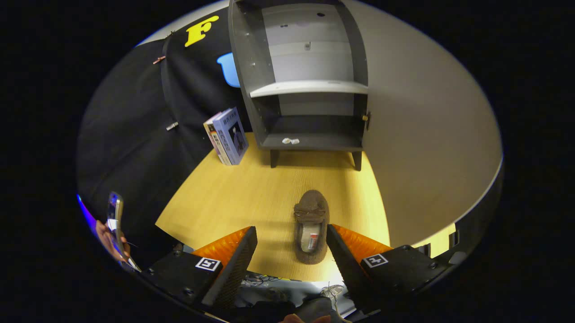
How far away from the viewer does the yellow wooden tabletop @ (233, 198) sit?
About 51.4 centimeters
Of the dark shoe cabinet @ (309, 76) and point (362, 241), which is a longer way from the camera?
The dark shoe cabinet @ (309, 76)
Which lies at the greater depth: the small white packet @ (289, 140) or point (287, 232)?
The small white packet @ (289, 140)
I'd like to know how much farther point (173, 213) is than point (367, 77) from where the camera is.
About 17.5 centimeters
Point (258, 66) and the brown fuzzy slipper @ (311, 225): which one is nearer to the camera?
The brown fuzzy slipper @ (311, 225)
